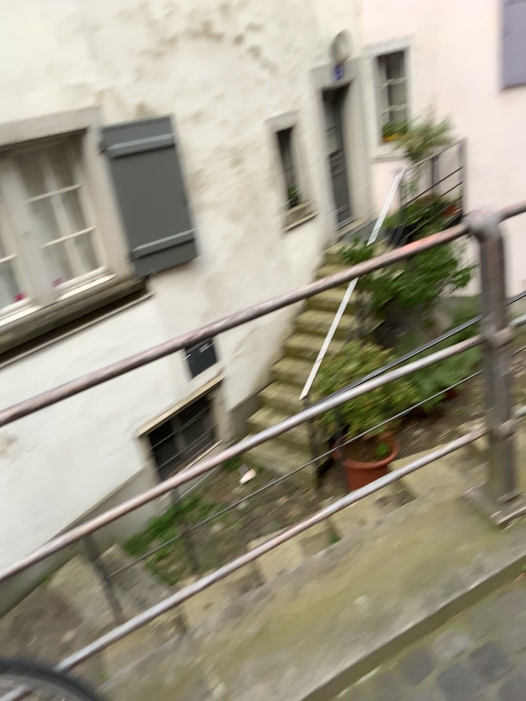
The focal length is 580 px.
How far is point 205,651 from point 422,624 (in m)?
0.61

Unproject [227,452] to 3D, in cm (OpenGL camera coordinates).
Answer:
(-9, -25, -141)

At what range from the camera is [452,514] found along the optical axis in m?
1.88

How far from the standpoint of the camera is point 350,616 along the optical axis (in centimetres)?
164

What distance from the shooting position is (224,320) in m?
1.39

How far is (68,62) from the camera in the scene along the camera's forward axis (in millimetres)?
4180

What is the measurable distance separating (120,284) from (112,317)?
28 centimetres

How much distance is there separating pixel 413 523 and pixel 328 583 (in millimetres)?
349

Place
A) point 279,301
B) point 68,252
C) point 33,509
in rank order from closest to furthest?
point 279,301 < point 33,509 < point 68,252

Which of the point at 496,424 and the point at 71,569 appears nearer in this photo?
the point at 496,424

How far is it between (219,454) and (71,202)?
12.5 feet

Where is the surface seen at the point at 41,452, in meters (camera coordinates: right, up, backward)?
(-1.68, -0.78, -4.37)

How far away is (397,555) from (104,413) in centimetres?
351

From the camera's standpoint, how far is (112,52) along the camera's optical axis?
4.48 meters

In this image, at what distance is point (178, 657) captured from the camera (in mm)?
1631

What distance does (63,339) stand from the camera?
448cm

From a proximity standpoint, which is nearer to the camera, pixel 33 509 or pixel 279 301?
pixel 279 301

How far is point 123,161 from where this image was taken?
4.57 m

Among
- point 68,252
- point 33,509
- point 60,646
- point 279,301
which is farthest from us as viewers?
point 68,252

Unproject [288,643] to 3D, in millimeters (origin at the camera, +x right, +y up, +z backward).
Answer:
(65, -817, -1607)

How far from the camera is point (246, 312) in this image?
1445mm

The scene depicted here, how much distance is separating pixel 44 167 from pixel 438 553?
13.0 feet
